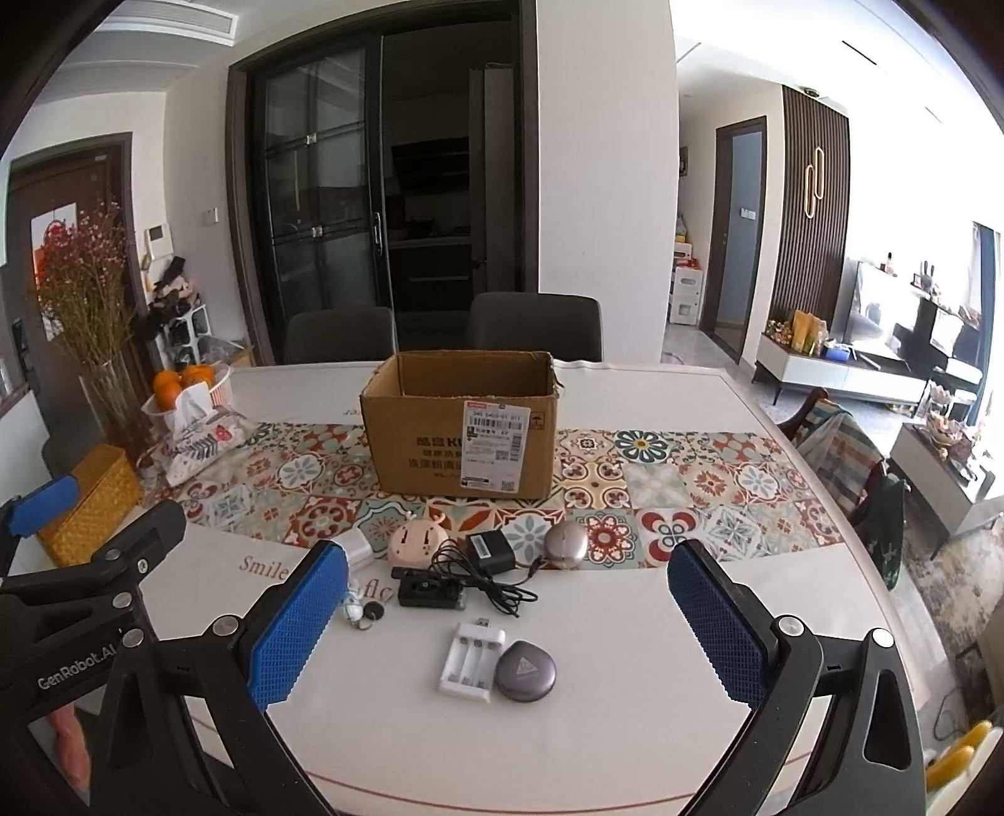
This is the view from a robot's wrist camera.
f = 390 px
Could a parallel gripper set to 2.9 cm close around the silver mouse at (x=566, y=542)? no
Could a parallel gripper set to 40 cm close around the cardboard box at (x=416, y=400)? yes
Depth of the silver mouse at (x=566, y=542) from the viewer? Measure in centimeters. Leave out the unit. 41.3
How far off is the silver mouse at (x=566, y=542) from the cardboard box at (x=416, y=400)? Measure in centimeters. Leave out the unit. 23.2
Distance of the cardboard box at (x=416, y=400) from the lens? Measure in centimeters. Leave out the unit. 43.3
